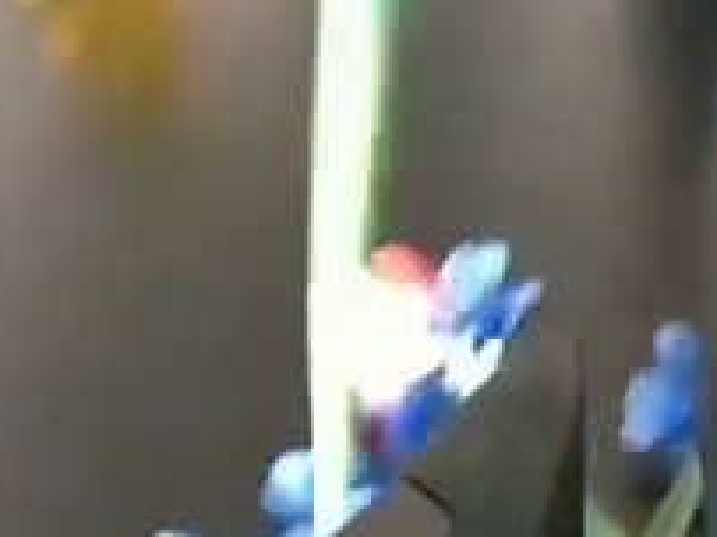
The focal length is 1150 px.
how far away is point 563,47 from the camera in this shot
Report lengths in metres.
0.381 m
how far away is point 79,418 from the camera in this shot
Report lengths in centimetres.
31.7 cm
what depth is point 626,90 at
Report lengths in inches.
14.2 in
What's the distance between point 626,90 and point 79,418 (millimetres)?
190 mm
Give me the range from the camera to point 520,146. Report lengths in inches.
13.9 in
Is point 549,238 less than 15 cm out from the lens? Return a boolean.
False
